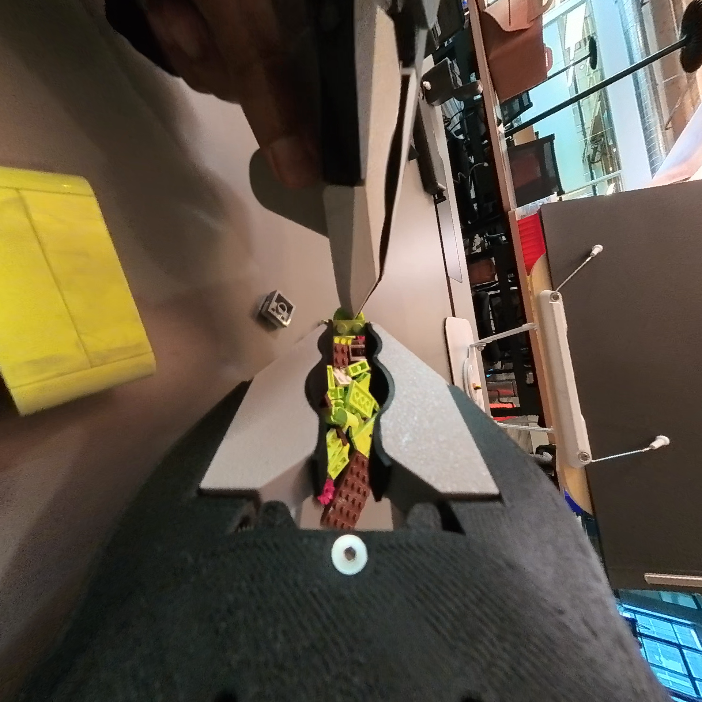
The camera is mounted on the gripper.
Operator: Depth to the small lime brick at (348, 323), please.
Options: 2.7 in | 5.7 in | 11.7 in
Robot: 5.7 in
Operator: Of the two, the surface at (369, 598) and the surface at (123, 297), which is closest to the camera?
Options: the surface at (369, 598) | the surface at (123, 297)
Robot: the surface at (369, 598)
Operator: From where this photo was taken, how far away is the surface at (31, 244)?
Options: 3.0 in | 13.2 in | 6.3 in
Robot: 3.0 in
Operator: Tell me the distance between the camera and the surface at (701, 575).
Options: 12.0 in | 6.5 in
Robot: 12.0 in
